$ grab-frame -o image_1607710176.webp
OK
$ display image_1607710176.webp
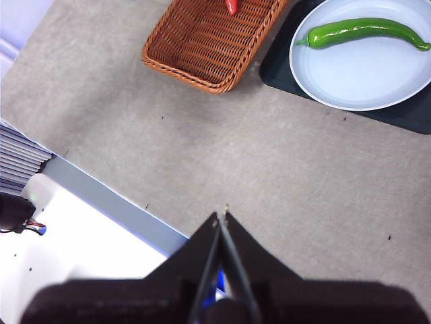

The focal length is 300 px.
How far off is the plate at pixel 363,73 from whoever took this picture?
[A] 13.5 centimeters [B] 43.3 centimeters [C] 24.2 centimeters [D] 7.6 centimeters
B
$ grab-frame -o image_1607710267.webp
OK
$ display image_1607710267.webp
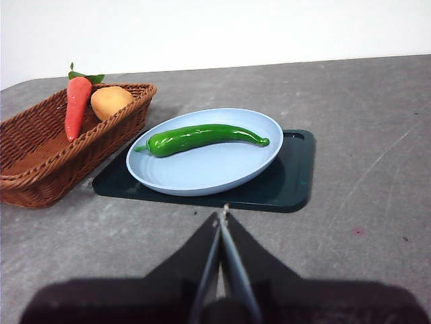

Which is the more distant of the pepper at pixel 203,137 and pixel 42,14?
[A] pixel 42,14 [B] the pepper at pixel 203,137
A
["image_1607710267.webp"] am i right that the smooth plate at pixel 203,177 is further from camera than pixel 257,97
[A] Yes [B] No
B
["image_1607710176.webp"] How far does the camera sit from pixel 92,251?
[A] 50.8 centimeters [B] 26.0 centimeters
A
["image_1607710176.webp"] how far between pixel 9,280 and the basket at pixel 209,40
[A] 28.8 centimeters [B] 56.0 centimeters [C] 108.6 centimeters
B
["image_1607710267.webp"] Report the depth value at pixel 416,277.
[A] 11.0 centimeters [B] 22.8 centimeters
B
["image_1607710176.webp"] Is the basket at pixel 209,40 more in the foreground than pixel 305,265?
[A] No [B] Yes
A
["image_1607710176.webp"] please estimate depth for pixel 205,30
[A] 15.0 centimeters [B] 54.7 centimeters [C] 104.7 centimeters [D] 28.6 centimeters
B
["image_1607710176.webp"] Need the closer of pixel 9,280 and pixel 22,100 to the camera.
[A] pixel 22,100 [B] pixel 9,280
B
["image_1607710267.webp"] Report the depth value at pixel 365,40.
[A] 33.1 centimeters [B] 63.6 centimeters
B
